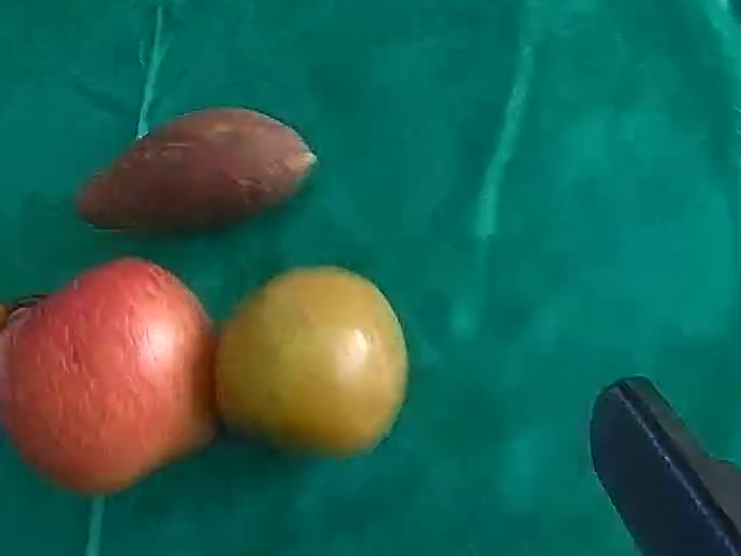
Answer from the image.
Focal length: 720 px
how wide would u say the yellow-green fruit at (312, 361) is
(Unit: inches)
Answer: about 2.0 inches
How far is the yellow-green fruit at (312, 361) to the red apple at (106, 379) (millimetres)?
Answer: about 52 millimetres
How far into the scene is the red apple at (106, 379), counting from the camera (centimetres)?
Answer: about 17.2 centimetres
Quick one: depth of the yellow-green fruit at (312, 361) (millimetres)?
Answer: about 168 millimetres
